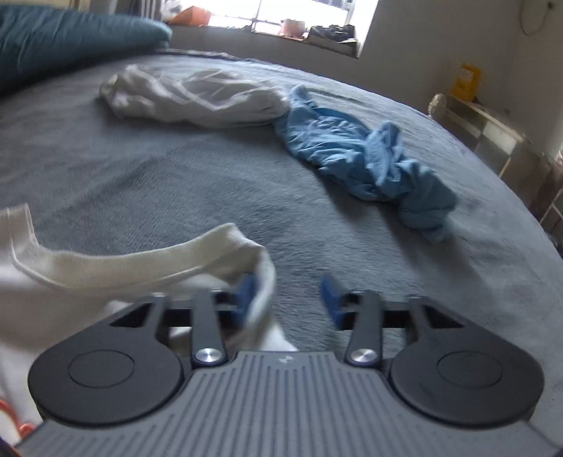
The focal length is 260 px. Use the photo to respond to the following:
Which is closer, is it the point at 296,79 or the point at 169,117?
the point at 169,117

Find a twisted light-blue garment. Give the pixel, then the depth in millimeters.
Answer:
(366, 158), 281 millimeters

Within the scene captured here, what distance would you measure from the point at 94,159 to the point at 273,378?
0.28 metres

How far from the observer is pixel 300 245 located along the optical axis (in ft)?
0.63

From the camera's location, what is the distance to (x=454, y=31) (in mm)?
1218

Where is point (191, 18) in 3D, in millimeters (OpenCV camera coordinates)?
(-673, -1425, 1366)

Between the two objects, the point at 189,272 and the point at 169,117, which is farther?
the point at 169,117

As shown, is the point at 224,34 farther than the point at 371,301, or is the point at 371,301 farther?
the point at 224,34

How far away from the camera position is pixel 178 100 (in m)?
0.31

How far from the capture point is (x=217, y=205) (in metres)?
0.21

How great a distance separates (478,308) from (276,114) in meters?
0.34

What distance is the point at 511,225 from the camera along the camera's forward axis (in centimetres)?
33.8

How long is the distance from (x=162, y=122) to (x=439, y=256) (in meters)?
0.36

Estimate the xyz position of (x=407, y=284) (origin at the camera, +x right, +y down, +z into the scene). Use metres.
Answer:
(0.094, 0.051, 0.185)

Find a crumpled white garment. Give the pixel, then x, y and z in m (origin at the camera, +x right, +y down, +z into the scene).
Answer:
[190,95], at (-0.134, -0.174, 0.320)

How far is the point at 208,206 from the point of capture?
0.20 meters

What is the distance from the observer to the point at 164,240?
16.5 cm

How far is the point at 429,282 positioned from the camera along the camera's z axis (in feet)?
0.63

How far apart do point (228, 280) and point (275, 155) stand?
19.0 cm
